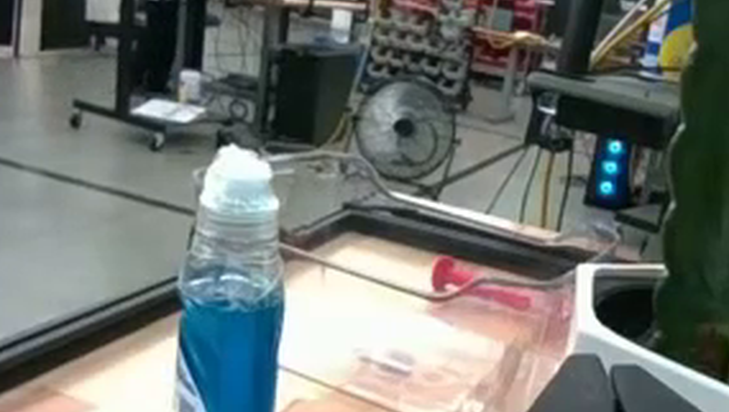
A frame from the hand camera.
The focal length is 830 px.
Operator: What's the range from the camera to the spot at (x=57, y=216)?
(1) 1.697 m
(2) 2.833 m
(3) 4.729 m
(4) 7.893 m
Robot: (2) 2.833 m
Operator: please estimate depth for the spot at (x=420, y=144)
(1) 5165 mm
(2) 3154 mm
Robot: (2) 3154 mm
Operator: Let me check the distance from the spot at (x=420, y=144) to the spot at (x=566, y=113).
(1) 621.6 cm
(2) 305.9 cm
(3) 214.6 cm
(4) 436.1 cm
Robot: (3) 214.6 cm
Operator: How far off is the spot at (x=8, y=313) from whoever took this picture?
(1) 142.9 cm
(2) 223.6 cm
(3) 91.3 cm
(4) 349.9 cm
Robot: (2) 223.6 cm
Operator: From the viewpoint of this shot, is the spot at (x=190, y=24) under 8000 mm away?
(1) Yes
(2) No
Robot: (1) Yes
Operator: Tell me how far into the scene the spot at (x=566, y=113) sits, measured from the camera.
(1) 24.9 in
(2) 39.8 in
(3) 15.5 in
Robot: (2) 39.8 in
